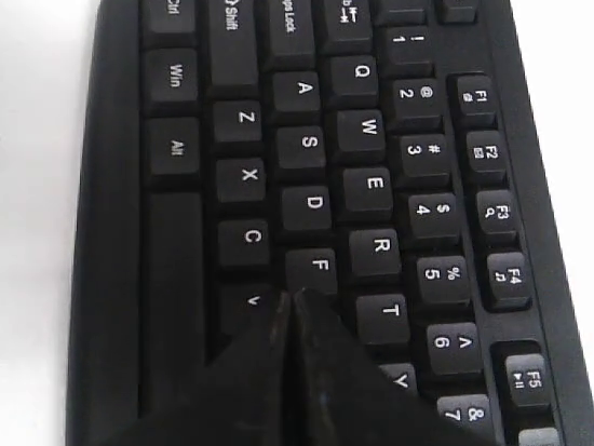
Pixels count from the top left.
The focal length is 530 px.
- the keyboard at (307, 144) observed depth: 6 in
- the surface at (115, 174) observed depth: 6 in
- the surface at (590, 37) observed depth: 8 in
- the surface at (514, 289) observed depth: 6 in
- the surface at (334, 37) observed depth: 7 in
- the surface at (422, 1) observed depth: 7 in
